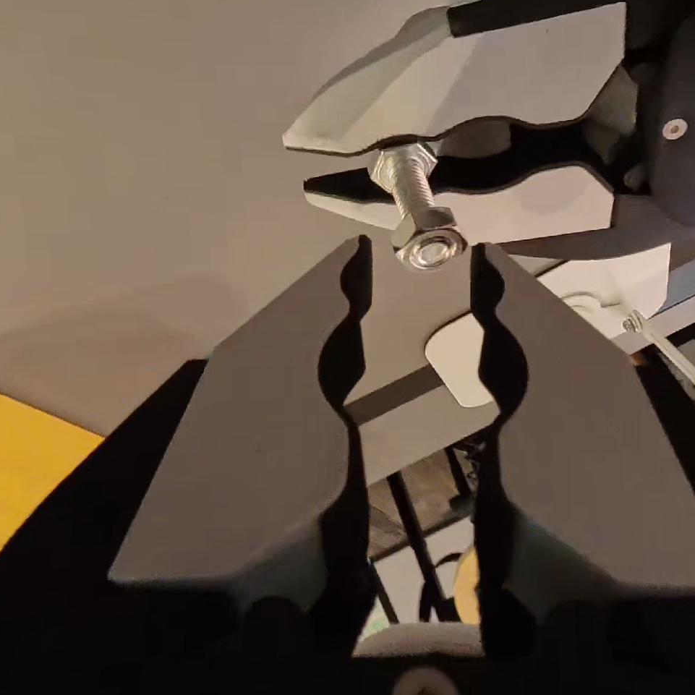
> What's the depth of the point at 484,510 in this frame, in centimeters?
About 7.7 centimeters.
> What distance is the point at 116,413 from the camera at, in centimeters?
Somewhere near 42.9 centimeters.
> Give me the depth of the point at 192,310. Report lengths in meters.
Looks like 0.369 meters.
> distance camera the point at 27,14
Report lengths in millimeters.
Roughly 222 millimeters from the viewpoint.
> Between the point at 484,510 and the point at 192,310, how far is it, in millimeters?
Approximately 315 millimeters.
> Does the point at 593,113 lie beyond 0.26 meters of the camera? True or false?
false
